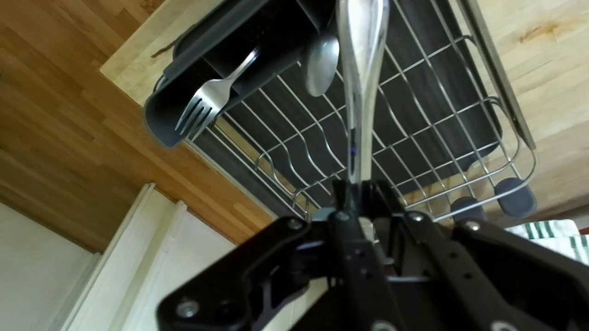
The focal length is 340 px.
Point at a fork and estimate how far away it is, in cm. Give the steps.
Position in the image: (207, 102)
Edge pixels: (207, 81), (228, 98)
Size in the image = √((228 − 207)² + (98 − 81)²) = 27 px
Physical size ≈ 2.4 cm
Distance from the camera = focal length × physical size ÷ size in the image = 340 × 2.4 ÷ 27 = 30.2 cm
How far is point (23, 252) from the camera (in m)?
2.159
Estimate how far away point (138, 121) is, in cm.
169.3
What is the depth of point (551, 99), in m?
0.456
